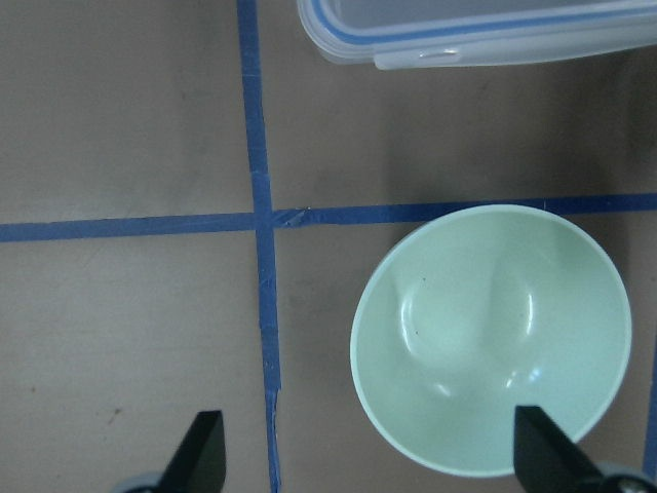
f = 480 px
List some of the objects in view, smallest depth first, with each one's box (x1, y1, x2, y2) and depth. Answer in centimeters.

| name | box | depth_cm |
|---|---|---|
| clear plastic food container | [298, 0, 657, 69] | 17.7 |
| light green bowl | [350, 205, 631, 477] | 27.5 |

